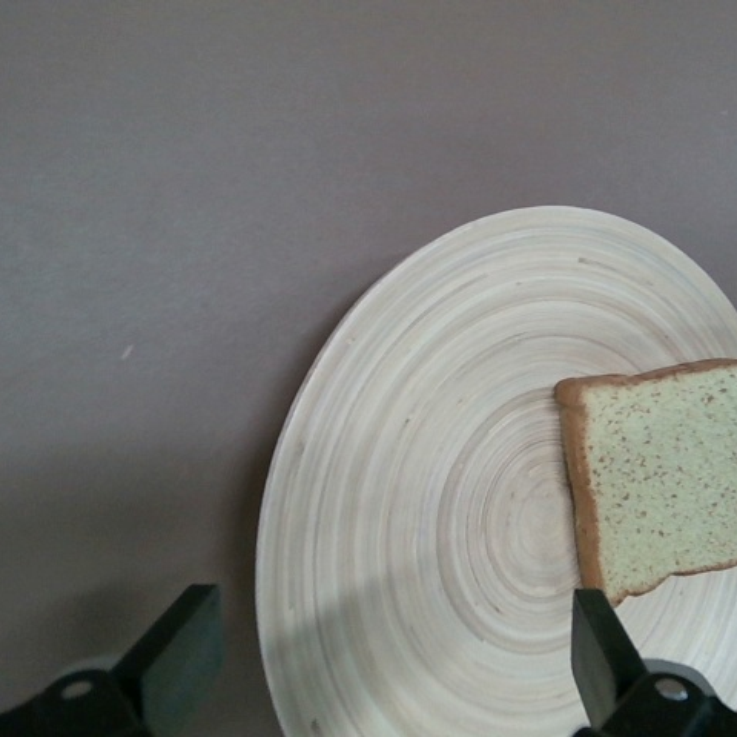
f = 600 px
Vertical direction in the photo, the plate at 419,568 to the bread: up.
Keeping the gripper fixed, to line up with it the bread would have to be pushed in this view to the left.
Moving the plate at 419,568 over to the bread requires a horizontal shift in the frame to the right.
